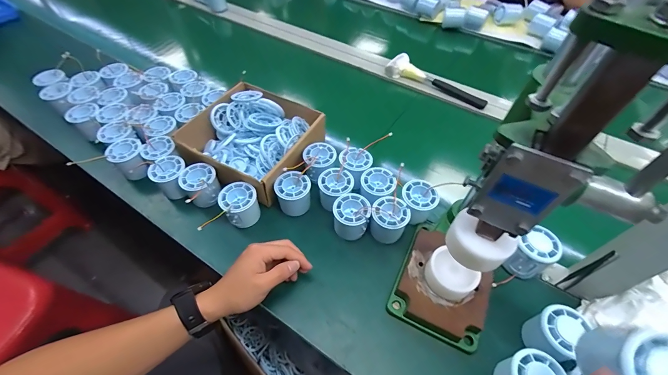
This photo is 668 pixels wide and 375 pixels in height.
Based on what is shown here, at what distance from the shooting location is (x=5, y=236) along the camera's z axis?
136.9 cm

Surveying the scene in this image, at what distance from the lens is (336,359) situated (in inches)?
14.92

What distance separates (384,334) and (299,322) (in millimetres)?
113

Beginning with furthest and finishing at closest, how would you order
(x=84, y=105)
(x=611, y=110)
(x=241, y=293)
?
(x=84, y=105)
(x=241, y=293)
(x=611, y=110)

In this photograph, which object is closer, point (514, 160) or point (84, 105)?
point (514, 160)

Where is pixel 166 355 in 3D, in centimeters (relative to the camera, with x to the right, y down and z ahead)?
(-19.8, 19.8, 35.6)

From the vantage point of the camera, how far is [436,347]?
0.39 m

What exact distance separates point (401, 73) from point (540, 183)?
58.7cm

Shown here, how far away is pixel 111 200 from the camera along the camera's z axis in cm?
119.2

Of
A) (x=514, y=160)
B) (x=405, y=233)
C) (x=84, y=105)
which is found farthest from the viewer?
(x=84, y=105)

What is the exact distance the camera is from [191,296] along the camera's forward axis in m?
0.37

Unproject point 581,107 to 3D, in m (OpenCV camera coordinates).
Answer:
(0.148, -0.048, 0.180)

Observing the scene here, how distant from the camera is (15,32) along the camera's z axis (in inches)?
36.52

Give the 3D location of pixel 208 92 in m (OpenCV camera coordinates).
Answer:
(-0.254, -0.192, 0.610)

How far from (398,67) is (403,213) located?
43.8cm

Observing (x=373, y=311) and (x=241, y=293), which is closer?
(x=241, y=293)

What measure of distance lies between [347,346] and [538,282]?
0.951 ft

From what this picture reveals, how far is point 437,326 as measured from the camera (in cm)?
37.4

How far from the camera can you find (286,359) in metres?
0.72

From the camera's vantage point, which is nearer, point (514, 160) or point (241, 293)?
point (514, 160)

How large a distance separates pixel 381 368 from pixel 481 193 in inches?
9.90

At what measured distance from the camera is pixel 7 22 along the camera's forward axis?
3.085 feet

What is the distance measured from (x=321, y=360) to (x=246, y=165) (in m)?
0.40
